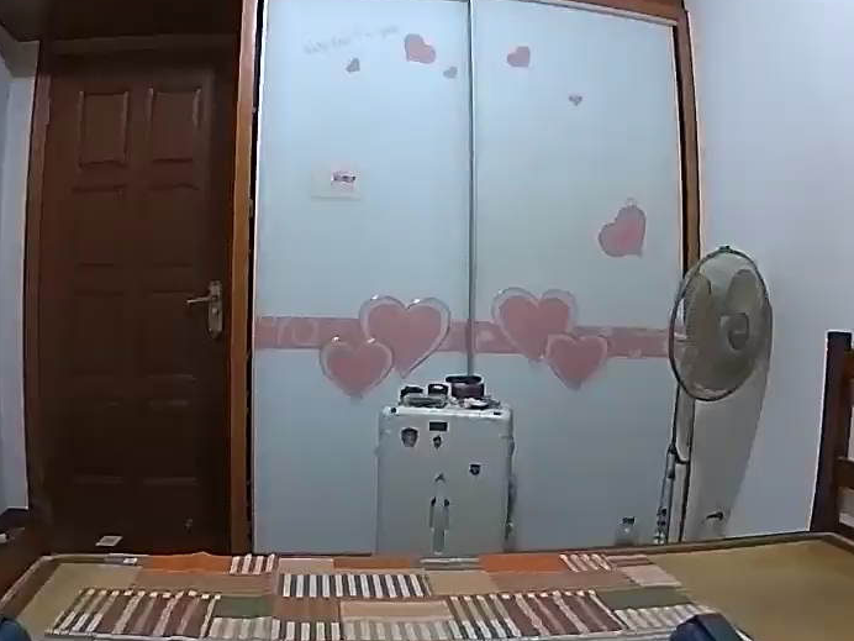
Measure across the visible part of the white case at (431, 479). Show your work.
Actual size ~ 35.4 cm
Endpoints: (379, 479), (510, 481)
Apparent size = sqrt((510 - 379)**2 + (481 - 479)**2) = 131 px
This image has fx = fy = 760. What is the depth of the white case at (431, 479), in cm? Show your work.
Depth = focal length * actual size / apparent size = 760 * 35.4 / 131 = 205.4 cm
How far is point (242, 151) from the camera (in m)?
2.250
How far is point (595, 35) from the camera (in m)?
2.298
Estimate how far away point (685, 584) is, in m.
1.373
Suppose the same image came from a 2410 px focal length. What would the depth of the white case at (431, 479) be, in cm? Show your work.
Depth = focal length * actual size / apparent size = 2410 * 35.4 / 131 = 651.3 cm
